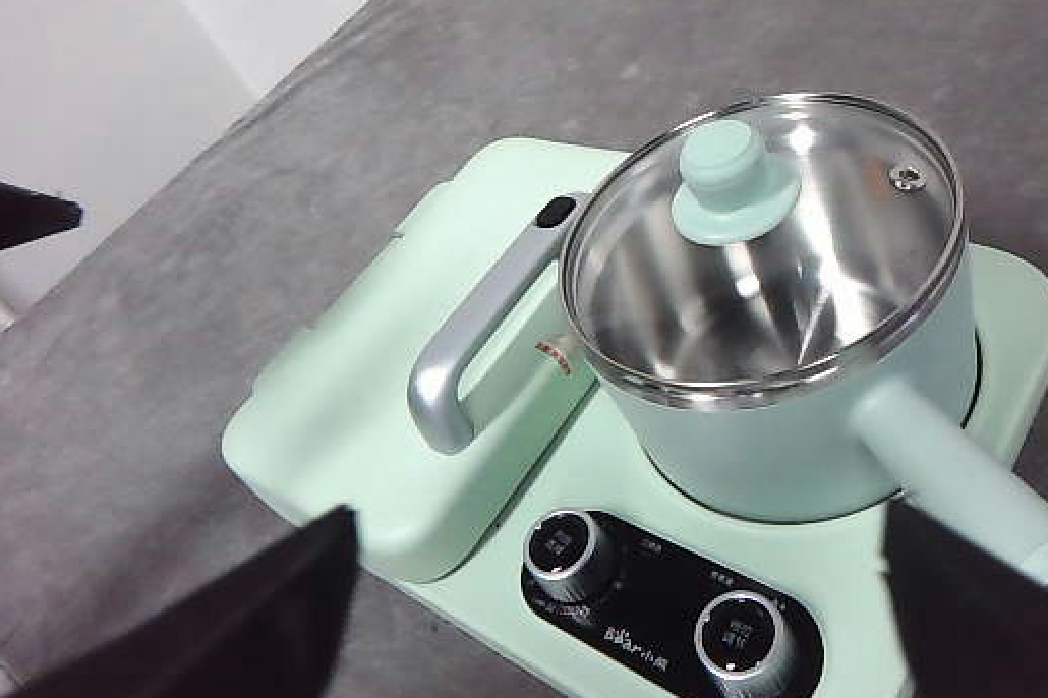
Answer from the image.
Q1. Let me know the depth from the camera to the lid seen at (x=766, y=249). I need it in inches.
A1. 12.9

